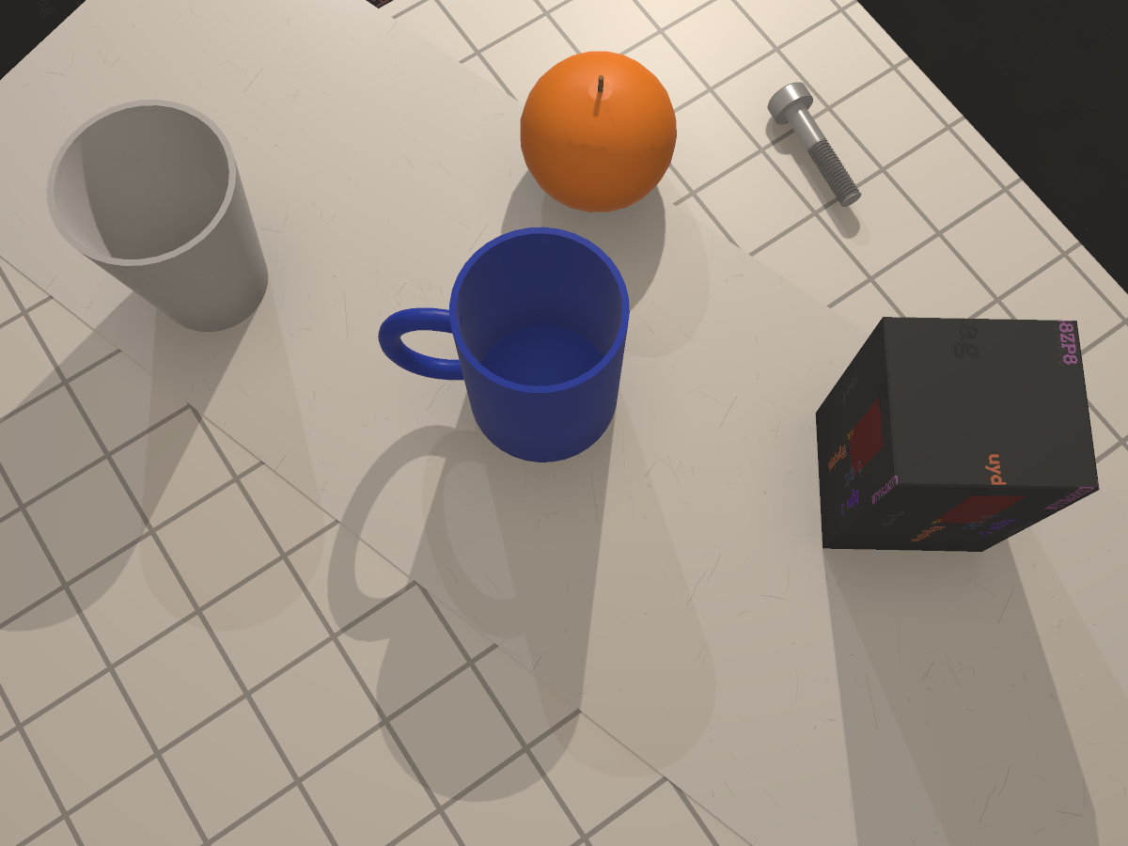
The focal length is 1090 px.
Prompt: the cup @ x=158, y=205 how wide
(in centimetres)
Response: Looks like 7.8 cm.

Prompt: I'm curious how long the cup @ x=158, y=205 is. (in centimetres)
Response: I'd say 10.9 cm.

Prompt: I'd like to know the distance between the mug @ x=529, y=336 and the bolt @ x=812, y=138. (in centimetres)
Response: About 18.4 cm apart.

